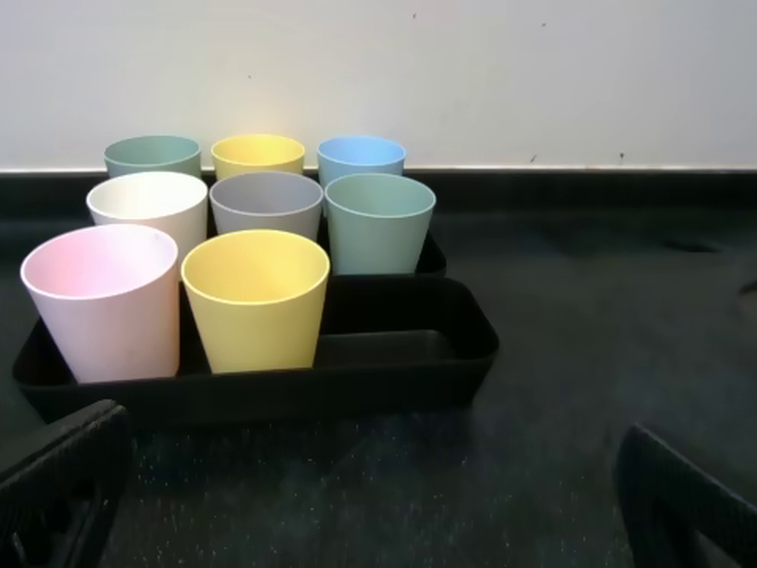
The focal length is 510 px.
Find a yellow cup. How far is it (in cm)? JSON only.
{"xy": [254, 270], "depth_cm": 30.2}
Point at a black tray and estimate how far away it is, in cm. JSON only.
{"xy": [409, 340], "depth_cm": 34.9}
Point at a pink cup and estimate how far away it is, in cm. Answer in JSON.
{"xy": [100, 278], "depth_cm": 28.5}
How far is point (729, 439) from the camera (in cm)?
29.4
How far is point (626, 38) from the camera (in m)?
0.466
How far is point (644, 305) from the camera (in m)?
0.406
